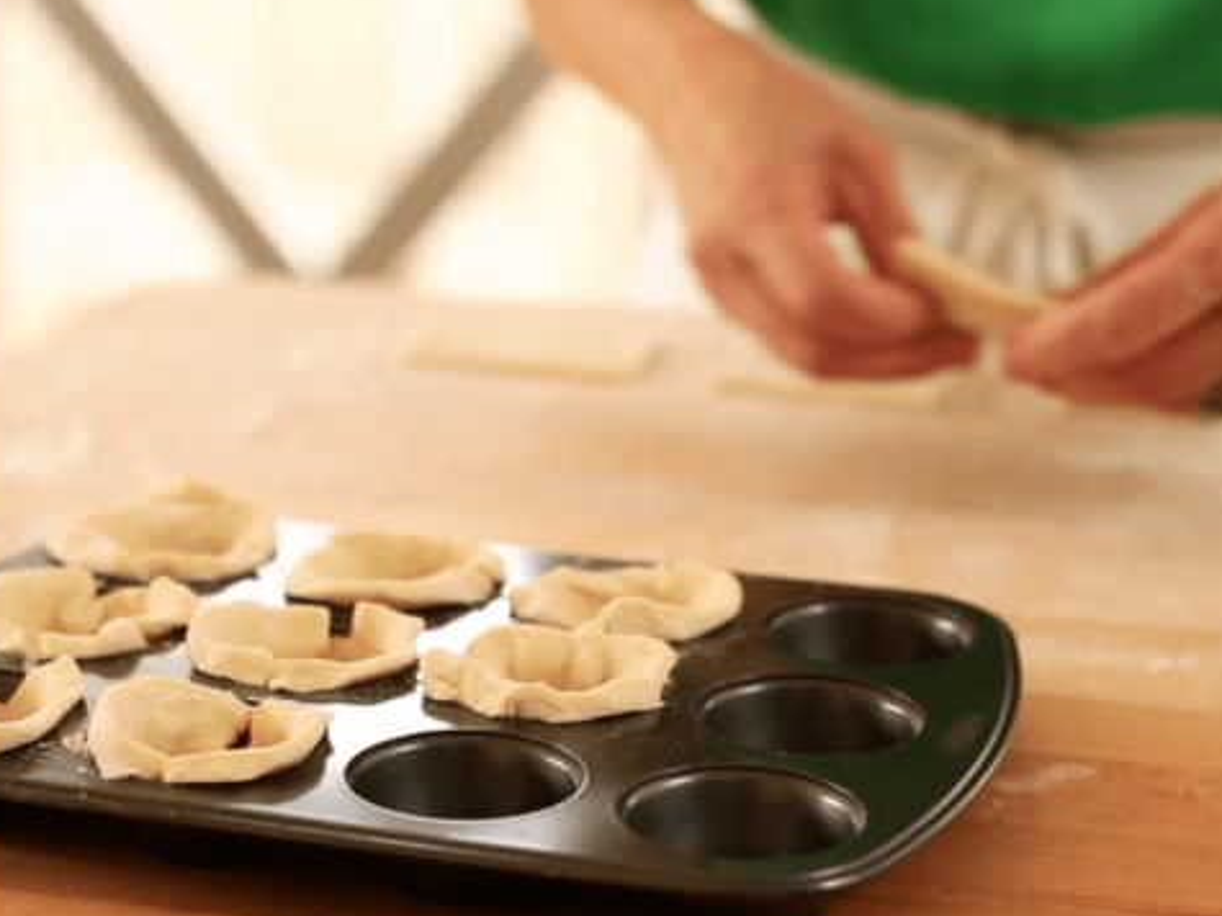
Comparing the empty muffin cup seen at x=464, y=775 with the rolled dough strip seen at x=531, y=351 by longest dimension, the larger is the rolled dough strip.
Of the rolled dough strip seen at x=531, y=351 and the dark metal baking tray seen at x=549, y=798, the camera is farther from the rolled dough strip.
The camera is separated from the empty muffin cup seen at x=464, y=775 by 84.9 cm.
